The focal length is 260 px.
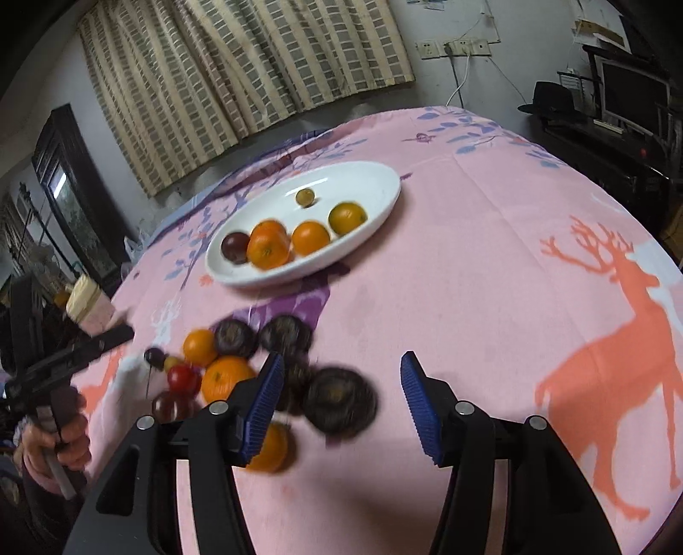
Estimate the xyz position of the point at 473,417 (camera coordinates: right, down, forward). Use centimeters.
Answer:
(4.1, 4.0, 6.8)

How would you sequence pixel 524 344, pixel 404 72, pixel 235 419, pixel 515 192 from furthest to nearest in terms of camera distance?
pixel 404 72, pixel 515 192, pixel 524 344, pixel 235 419

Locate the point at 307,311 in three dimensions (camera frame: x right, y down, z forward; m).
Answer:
(-0.030, 0.017, 0.220)

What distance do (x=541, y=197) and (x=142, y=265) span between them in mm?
767

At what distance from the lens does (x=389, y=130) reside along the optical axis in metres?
0.541

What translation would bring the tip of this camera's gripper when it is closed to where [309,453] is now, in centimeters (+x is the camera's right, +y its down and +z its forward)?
(-2.1, 5.9, 0.4)

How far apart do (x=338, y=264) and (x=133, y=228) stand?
1.798 meters

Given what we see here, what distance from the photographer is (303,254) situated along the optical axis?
24.1cm

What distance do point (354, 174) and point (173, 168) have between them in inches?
46.11

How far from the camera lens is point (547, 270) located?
15.1cm

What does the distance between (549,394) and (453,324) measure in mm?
79

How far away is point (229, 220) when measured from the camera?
0.363 m

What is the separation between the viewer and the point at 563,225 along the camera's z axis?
0.167m

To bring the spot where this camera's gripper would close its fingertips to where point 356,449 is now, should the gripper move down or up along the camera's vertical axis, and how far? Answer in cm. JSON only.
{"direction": "down", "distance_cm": 5.1}

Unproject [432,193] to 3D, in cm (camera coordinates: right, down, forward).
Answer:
(10.3, -11.2, 27.5)

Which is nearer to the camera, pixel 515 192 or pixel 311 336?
pixel 311 336

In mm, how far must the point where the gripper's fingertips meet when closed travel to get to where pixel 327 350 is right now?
58

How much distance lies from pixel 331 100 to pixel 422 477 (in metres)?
1.115

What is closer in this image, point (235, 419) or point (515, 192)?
point (235, 419)

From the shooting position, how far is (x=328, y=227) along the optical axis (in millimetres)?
298

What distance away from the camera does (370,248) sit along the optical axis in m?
0.247

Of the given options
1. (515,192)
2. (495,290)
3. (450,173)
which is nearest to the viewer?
(495,290)

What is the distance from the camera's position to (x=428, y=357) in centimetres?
15.2

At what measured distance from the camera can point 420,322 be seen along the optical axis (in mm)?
172

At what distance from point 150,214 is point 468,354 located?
175.6 cm

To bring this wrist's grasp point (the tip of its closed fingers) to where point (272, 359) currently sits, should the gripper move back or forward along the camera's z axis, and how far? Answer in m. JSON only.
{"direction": "back", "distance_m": 0.020}

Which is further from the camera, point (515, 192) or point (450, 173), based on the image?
point (450, 173)
